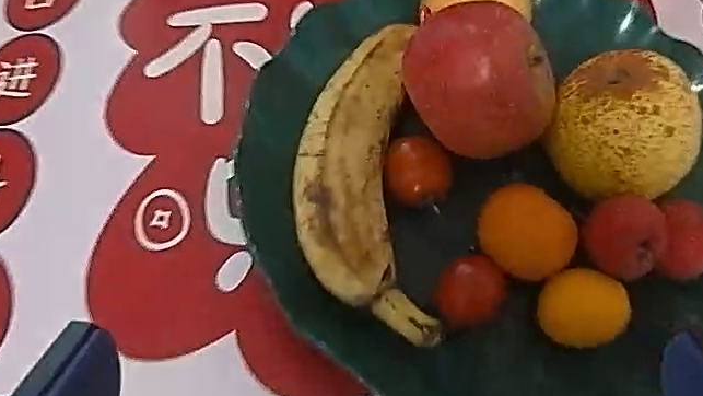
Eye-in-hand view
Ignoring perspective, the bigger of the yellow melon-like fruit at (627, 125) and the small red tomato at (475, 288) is the yellow melon-like fruit.
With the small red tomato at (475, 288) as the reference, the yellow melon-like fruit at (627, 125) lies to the right in the picture.
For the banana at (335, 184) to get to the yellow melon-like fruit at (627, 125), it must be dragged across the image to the right.
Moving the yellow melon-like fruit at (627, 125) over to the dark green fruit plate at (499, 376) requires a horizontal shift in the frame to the left.
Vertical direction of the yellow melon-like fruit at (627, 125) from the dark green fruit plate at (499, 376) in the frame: up
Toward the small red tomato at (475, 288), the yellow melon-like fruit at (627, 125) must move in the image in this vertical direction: down.
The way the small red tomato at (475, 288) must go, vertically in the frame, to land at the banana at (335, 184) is up.
